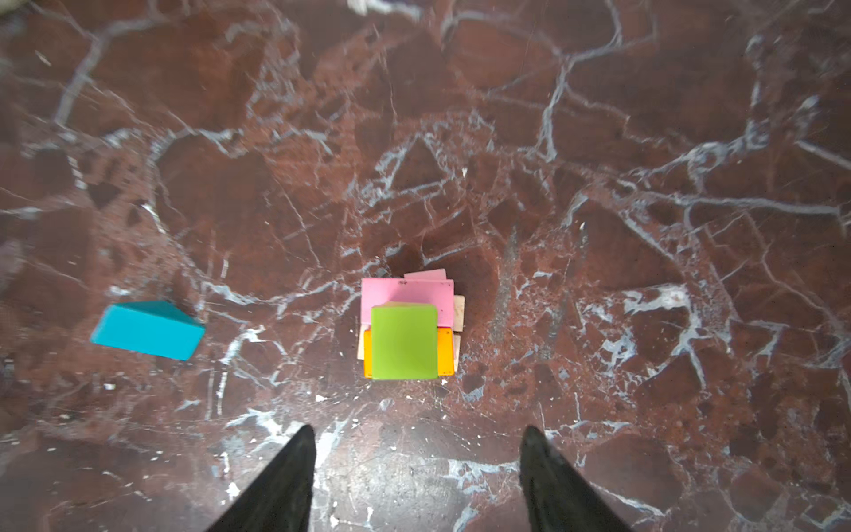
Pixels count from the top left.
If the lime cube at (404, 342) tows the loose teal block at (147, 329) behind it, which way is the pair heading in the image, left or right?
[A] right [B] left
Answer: A
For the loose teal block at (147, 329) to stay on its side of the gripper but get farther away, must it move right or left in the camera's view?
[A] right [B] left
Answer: B
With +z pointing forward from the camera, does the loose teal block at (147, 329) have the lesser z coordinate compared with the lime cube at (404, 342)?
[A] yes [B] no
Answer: B
